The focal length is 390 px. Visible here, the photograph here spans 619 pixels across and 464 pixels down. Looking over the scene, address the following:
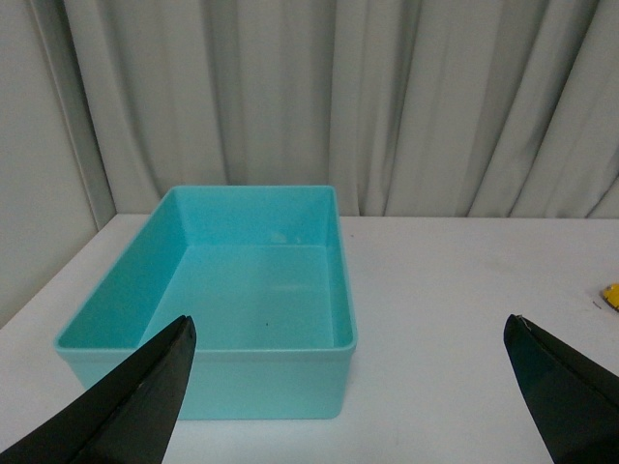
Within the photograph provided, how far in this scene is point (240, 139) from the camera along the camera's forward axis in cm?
56.5

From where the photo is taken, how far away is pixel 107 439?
0.212ft

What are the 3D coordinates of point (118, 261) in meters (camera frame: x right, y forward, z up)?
(-0.194, 0.391, -0.024)

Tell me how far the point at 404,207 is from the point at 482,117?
0.555 feet

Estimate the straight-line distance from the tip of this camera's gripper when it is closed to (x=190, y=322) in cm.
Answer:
4.0

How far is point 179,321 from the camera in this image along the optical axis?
94 mm

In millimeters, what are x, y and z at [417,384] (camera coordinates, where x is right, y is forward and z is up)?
(108, 384, -146)

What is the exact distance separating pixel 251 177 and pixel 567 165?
0.478 meters

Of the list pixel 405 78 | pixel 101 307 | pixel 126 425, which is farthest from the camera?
pixel 405 78

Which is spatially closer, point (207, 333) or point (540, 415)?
point (540, 415)

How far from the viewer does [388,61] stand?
503 mm

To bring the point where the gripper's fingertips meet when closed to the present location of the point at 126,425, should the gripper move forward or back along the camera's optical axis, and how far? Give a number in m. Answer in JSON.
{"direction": "back", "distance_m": 0.032}

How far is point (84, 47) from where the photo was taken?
493 millimetres

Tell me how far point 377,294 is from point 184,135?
0.351 m

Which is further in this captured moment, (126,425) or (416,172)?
(416,172)

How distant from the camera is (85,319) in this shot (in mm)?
332

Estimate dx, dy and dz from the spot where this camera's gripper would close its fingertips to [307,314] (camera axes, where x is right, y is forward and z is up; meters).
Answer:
(-0.011, 0.367, -0.072)

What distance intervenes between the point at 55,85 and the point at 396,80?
456 mm

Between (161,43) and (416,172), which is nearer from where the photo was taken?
(161,43)

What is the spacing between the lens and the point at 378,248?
62.9 centimetres

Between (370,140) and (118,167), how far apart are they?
380 mm

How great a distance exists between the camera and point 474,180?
0.599 metres

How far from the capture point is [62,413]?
2.61 inches

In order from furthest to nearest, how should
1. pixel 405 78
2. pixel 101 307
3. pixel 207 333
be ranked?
1. pixel 405 78
2. pixel 207 333
3. pixel 101 307

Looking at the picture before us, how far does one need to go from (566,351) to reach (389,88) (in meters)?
0.497

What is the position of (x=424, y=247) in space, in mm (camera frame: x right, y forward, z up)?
(188, 633, -17)

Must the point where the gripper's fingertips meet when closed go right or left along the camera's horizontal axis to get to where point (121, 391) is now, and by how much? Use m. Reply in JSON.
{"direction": "left", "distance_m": 0.044}
